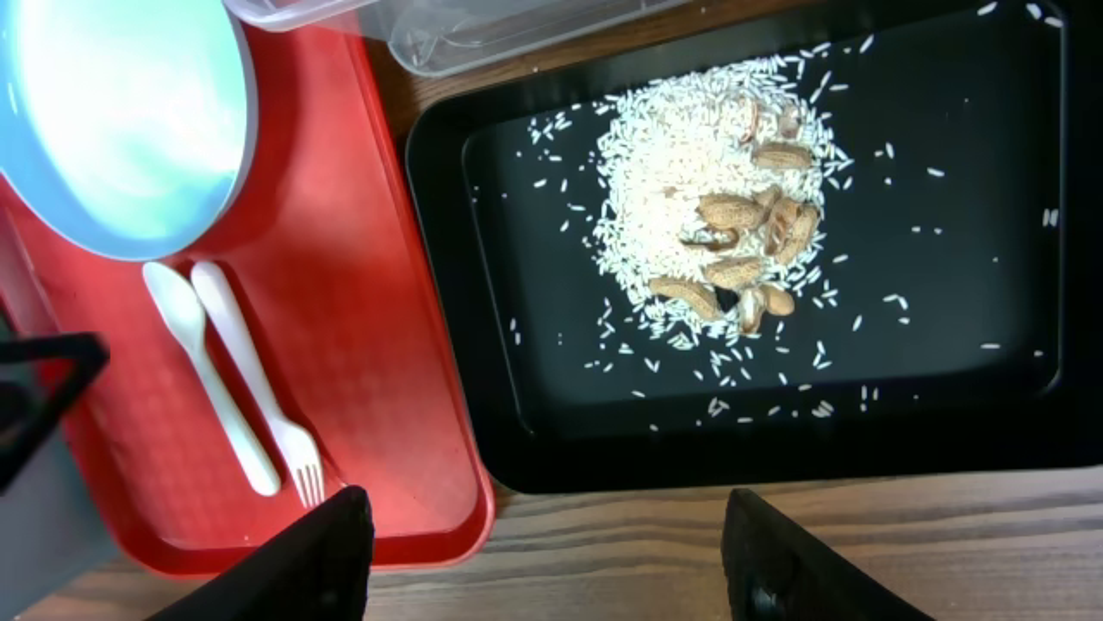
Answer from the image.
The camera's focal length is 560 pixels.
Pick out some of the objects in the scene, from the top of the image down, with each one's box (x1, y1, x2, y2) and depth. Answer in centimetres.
1. light blue bowl: [0, 0, 259, 260], 31.1 cm
2. black tray: [407, 0, 1103, 492], 24.2 cm
3. red tray: [0, 29, 495, 576], 30.5 cm
4. white rice pile: [593, 57, 851, 345], 24.7 cm
5. peanut: [751, 143, 812, 169], 23.6 cm
6. peanut: [698, 195, 763, 229], 24.3 cm
7. peanut: [705, 257, 763, 290], 25.2 cm
8. white plastic fork: [191, 262, 326, 509], 33.5 cm
9. white plastic spoon: [143, 262, 281, 497], 32.5 cm
10. peanut: [648, 278, 724, 321], 26.2 cm
11. peanut: [760, 285, 795, 317], 25.4 cm

